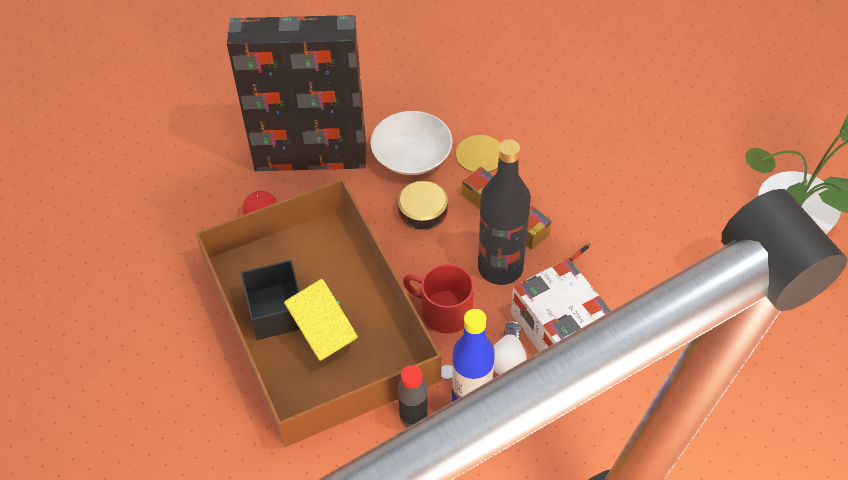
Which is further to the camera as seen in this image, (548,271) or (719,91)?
(719,91)

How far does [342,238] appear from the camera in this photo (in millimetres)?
1847

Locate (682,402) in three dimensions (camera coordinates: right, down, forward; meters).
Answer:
(0.273, 0.171, 1.151)

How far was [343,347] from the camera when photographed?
1722 mm

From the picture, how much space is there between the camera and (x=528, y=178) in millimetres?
1921

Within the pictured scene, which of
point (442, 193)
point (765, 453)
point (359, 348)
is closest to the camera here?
point (765, 453)

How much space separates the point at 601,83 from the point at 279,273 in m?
0.726

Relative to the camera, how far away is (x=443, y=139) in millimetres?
1946

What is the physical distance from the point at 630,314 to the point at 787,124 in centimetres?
115.9

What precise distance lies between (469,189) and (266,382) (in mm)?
480

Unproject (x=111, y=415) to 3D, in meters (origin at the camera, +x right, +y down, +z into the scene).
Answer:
(-0.476, 0.267, 1.661)

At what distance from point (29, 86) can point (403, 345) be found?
918 millimetres

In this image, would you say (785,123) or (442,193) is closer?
(442,193)

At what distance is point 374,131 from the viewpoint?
1936 millimetres

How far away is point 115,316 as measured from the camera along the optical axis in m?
1.765

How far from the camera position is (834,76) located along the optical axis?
2055 millimetres

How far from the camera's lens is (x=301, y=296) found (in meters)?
1.669

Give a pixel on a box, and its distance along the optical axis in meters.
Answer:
[299,91], 1.777 meters
